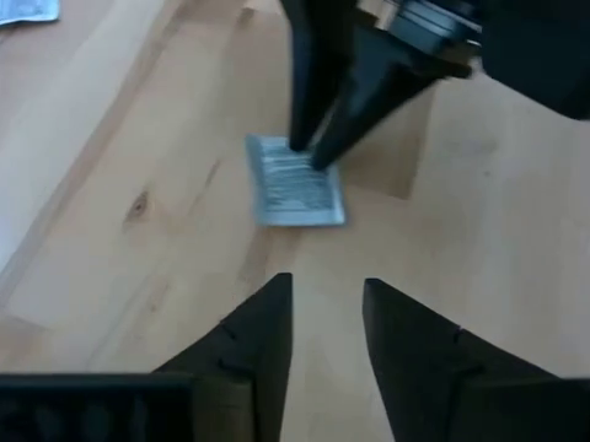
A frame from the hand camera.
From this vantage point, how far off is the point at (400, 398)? 79mm.
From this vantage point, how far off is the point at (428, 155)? 207mm.
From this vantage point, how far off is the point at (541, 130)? 212mm.
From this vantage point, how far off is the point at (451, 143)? 210mm.
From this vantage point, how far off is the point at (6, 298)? 179mm.
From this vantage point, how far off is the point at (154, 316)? 174mm.
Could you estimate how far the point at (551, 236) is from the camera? 185mm.
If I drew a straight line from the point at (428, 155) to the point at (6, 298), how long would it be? 215mm.
